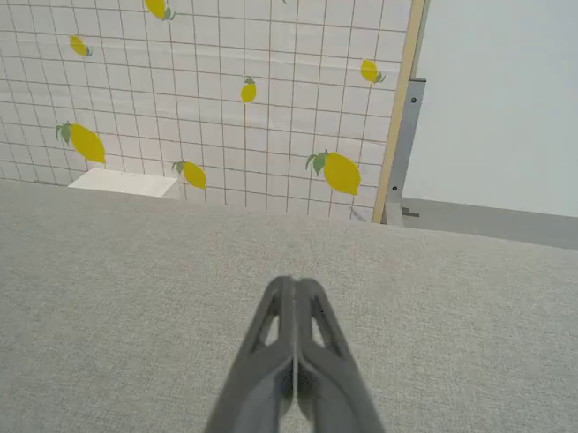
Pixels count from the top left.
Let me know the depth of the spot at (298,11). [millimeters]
804mm
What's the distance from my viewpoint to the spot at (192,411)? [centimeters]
24.0cm
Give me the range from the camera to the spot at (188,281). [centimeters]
34.0cm
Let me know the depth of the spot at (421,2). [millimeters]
767mm
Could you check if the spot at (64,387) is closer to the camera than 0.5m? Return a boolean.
true
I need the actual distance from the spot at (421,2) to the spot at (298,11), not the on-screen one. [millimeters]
210mm
